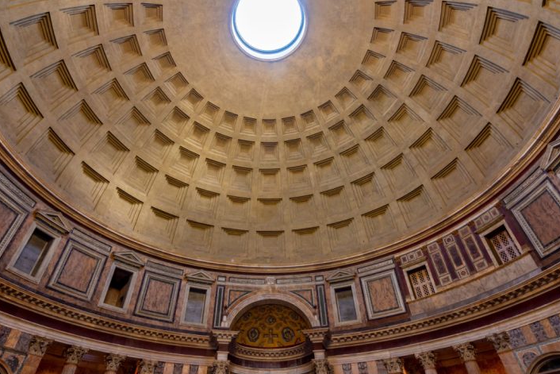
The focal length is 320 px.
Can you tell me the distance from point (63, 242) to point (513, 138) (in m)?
21.4

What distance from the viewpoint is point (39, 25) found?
13.7m

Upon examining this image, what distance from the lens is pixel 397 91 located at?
19.2 m

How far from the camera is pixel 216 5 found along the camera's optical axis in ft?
60.7

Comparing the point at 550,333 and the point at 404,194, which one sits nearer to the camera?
the point at 550,333

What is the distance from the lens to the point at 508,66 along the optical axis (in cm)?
1448

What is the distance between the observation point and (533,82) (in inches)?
541

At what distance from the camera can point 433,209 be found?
18.2m

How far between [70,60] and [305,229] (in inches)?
643

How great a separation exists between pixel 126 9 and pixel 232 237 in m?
14.5

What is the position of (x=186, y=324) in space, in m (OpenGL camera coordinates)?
(-5.03, -7.37, -17.37)

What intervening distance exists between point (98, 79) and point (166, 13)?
5.20m

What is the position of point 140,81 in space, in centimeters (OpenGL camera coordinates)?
(-828, 624, -1868)

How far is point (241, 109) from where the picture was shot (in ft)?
72.0

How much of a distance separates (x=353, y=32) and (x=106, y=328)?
20264 mm

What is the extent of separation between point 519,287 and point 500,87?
8763 millimetres

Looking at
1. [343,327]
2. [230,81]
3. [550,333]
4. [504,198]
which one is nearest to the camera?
[550,333]

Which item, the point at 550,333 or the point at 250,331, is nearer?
the point at 550,333

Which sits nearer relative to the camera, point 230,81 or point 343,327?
point 343,327

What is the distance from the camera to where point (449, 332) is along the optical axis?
14.6 metres

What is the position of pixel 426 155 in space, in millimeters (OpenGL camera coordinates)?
(8488, 1858, -19073)

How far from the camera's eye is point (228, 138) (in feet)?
73.3

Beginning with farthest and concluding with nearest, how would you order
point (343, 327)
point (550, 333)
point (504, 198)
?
1. point (343, 327)
2. point (504, 198)
3. point (550, 333)
